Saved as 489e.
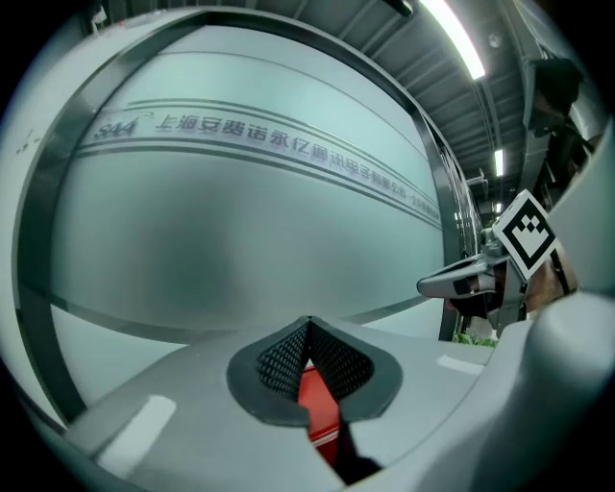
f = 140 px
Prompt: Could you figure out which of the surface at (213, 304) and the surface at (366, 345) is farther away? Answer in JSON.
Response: {"result": "surface at (213, 304)"}

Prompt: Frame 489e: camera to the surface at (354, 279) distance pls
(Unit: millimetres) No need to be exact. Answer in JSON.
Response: {"result_mm": 430}

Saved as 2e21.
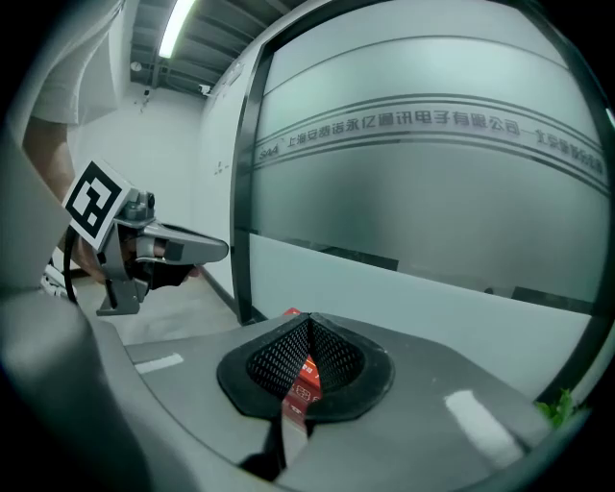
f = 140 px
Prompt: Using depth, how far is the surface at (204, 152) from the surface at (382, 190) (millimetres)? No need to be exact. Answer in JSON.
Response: {"result_mm": 2297}

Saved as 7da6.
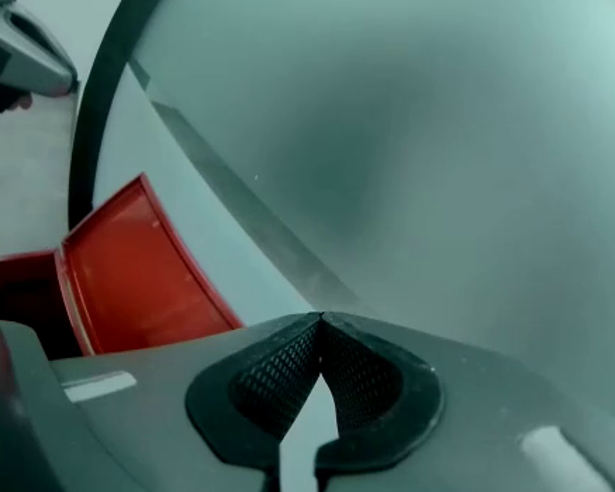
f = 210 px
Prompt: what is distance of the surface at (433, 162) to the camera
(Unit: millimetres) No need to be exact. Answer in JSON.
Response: {"result_mm": 128}

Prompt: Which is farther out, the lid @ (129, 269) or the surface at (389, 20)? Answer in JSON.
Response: {"result": "lid @ (129, 269)"}

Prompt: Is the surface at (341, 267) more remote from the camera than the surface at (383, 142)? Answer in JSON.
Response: {"result": true}

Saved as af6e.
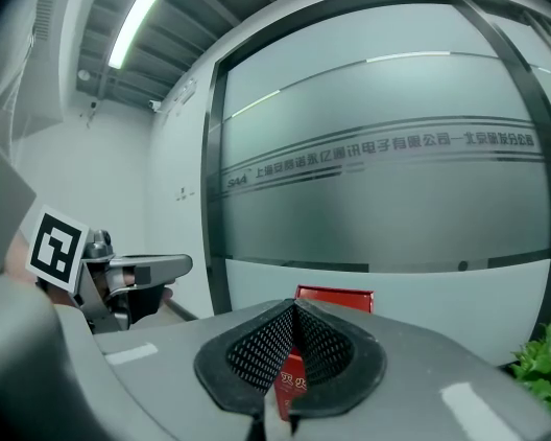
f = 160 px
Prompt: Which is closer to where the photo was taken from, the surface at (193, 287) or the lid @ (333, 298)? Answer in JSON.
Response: {"result": "lid @ (333, 298)"}

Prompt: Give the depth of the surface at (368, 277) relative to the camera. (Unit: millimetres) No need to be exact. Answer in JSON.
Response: {"result_mm": 591}

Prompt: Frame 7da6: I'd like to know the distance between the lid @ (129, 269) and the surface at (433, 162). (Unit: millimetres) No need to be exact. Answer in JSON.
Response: {"result_mm": 393}

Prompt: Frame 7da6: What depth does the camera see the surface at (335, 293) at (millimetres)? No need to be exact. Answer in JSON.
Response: {"result_mm": 187}

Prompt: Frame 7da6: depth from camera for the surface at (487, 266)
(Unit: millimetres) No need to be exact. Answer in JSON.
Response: {"result_mm": 123}

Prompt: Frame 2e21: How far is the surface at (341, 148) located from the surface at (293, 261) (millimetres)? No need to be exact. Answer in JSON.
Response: {"result_mm": 573}

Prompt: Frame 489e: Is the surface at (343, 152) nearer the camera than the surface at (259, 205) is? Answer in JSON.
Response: {"result": false}

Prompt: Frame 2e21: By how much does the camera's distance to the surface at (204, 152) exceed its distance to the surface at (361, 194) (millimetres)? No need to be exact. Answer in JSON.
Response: {"result_mm": 1056}

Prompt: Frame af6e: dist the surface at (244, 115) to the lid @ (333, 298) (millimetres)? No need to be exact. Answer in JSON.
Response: {"result_mm": 1277}

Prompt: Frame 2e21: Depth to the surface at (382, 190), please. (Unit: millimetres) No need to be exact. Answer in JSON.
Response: {"result_mm": 453}

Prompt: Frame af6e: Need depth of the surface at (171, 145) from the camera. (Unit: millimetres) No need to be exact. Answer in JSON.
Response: {"result_mm": 1653}

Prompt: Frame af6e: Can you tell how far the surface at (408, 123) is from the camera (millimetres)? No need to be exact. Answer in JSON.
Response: {"result_mm": 472}

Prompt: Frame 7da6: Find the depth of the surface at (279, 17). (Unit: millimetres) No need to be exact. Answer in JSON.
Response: {"result_mm": 159}

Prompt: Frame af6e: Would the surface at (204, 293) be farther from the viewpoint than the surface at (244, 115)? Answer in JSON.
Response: {"result": true}

